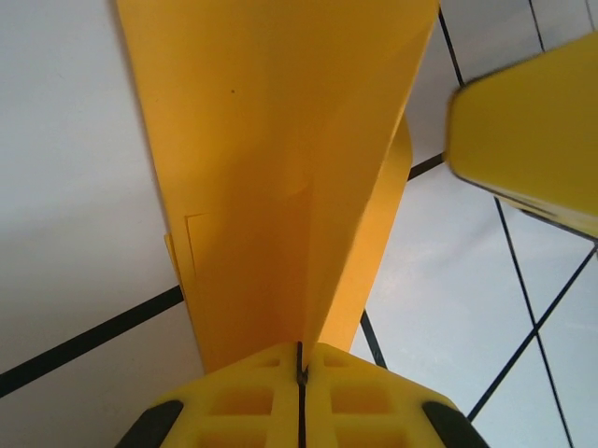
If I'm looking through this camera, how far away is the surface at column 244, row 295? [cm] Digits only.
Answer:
9.6
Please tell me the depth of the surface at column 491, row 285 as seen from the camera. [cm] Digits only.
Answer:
16.4
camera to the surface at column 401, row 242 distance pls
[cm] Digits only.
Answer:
13.4
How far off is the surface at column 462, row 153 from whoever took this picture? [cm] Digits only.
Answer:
6.3
